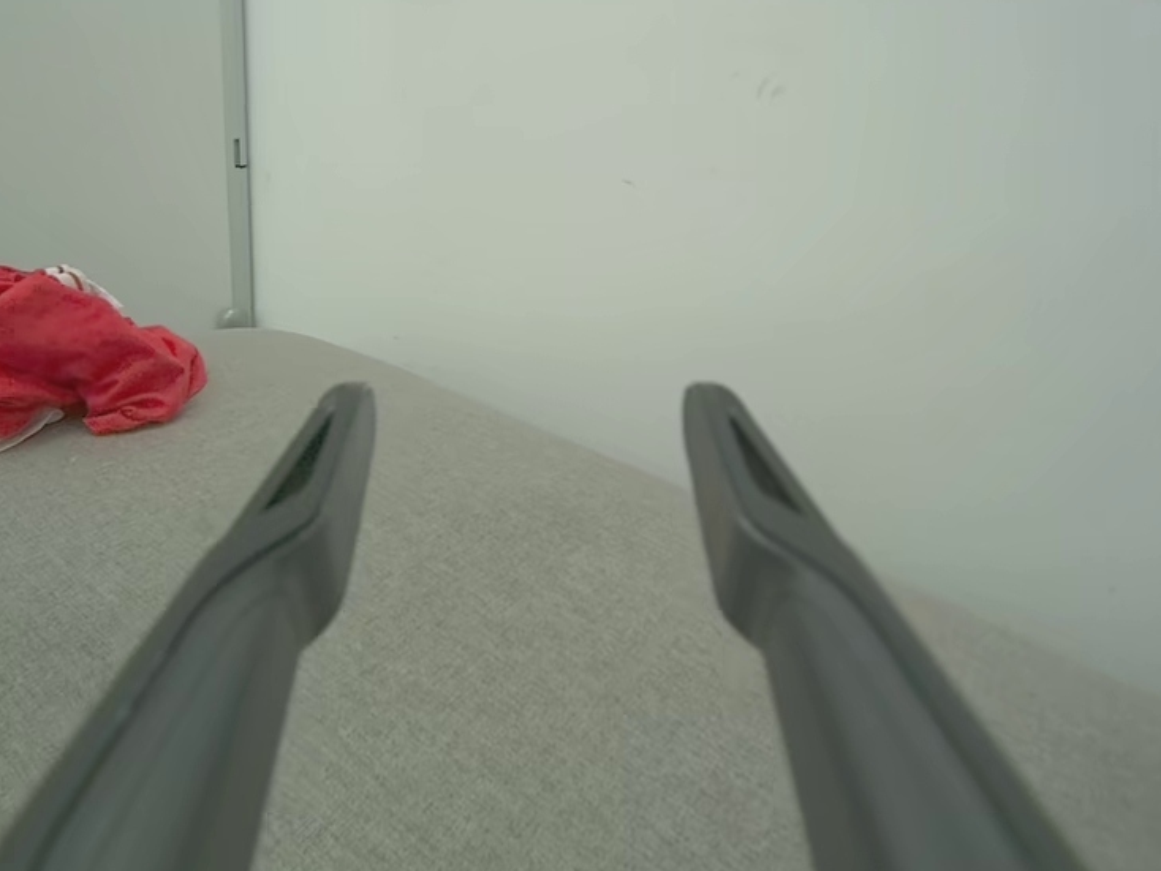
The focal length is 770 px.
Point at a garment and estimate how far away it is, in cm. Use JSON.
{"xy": [29, 364], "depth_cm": 43.1}
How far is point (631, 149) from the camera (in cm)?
65.7
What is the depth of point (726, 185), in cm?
61.3
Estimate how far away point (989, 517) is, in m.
0.55
